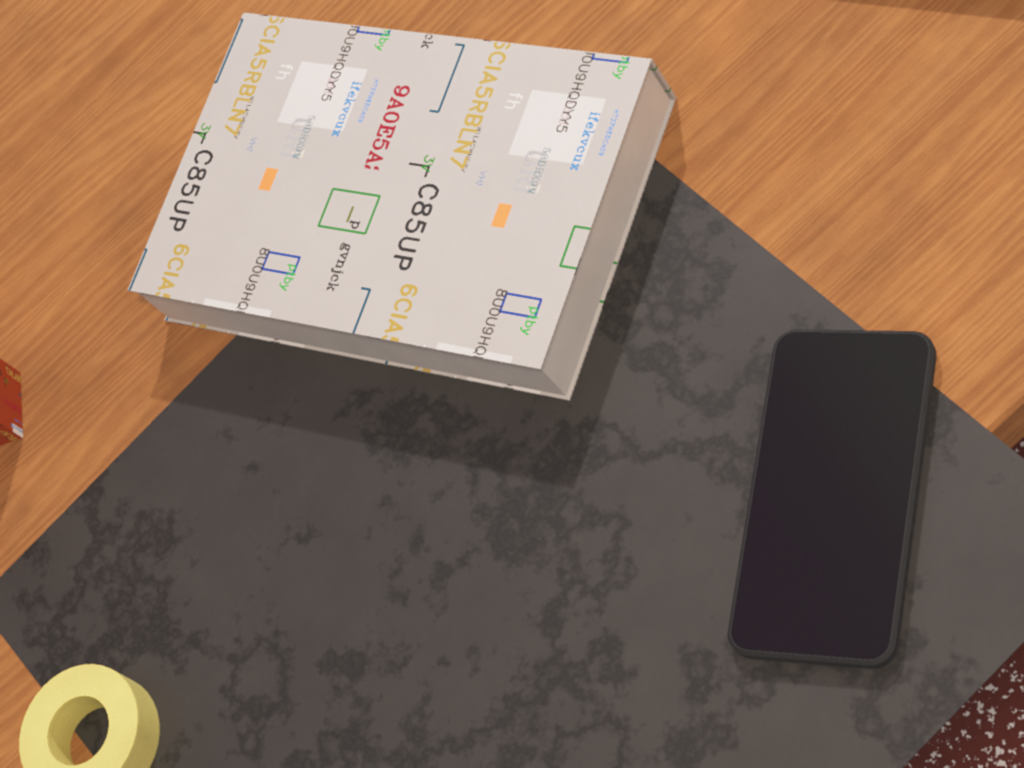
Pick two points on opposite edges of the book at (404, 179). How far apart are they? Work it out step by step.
Real size ≈ 15.8 cm
Edges: (369, 360), (433, 34)
Size in the image = √((433 - 369)² + (360 - 34)²) = 332 px
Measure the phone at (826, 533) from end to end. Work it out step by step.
Real size ≈ 14.5 cm
Edges: (809, 663), (853, 330)
Size in the image = √((853 - 809)² + (663 - 330)²) = 336 px
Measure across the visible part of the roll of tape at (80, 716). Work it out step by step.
Real size ≈ 6.2 cm
Edges: (25, 716), (157, 716)
Size in the image = 157 - 25 = 132 px
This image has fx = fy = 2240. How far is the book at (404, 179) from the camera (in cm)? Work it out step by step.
Depth = focal length × real size / size in the image = 2240 × 15.8 / 332 = 106.6 cm
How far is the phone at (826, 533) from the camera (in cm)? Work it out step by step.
Depth = focal length × real size / size in the image = 2240 × 14.5 / 336 = 96.7 cm
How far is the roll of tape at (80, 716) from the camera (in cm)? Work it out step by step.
Depth = focal length × real size / size in the image = 2240 × 6.2 / 132 = 105.2 cm
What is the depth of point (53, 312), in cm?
112.9
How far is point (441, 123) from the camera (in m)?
1.035
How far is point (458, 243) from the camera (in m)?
1.005
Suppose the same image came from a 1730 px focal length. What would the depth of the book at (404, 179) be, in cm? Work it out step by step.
Depth = focal length × real size / size in the image = 1730 × 15.8 / 332 = 82.3 cm
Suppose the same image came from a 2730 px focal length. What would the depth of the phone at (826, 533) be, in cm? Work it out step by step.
Depth = focal length × real size / size in the image = 2730 × 14.5 / 336 = 117.8 cm
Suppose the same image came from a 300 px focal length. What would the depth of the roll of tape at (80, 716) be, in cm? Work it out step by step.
Depth = focal length × real size / size in the image = 300 × 6.2 / 132 = 14.1 cm
